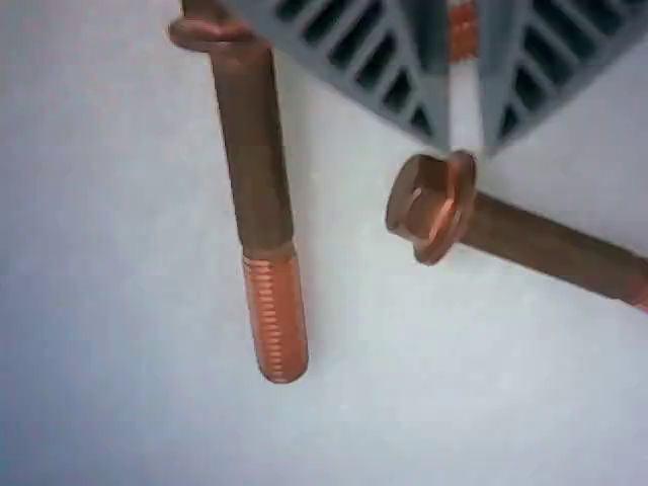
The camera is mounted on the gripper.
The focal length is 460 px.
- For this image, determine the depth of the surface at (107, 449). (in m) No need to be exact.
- About 0.16 m from the camera.
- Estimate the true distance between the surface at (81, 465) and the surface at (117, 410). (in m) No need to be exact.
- Straight line: 0.02 m.
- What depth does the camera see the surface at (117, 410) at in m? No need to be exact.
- Around 0.16 m.
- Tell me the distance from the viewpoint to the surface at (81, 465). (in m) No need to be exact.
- Approximately 0.15 m.
